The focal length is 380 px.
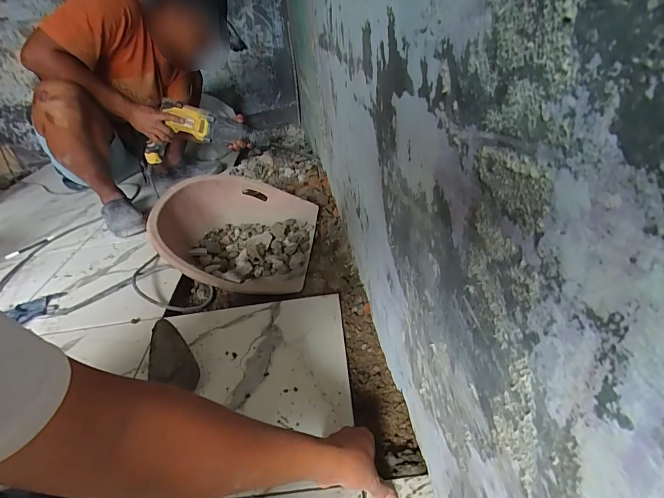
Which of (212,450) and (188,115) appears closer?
(212,450)

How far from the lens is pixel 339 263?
992 millimetres

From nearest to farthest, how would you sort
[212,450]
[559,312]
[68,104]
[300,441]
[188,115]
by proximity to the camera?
[559,312] → [212,450] → [300,441] → [68,104] → [188,115]

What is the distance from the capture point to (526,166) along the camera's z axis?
146mm

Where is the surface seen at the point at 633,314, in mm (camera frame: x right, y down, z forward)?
(87, 19, 109)

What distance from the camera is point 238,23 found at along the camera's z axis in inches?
95.87

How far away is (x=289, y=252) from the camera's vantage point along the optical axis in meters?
1.03

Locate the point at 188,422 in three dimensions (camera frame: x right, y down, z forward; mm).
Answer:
(-121, 147, 318)

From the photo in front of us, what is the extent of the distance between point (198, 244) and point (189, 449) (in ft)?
2.78

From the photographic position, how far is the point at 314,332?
2.466 feet

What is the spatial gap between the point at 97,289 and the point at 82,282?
0.311 ft

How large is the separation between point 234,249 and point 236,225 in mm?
132

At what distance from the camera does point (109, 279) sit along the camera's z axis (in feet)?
3.36

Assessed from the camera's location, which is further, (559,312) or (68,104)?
(68,104)

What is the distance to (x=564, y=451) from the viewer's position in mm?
151

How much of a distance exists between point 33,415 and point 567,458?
11.46 inches

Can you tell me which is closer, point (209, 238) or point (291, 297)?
point (291, 297)

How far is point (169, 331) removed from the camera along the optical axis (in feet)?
2.34

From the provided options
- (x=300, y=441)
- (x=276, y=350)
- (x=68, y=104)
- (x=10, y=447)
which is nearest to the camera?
(x=10, y=447)

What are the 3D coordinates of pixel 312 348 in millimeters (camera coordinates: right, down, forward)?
(-36, 190, 717)

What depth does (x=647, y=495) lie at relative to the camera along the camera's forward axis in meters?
0.11

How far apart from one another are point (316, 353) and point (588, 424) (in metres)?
0.60

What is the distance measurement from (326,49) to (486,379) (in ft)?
2.17
